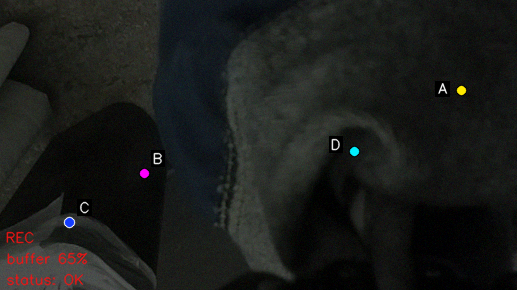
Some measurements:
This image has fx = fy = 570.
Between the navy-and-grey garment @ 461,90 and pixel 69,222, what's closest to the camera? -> The navy-and-grey garment @ 461,90.
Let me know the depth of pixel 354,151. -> Depth: 5.5 in.
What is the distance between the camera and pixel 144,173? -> It's about 50.7 in away.
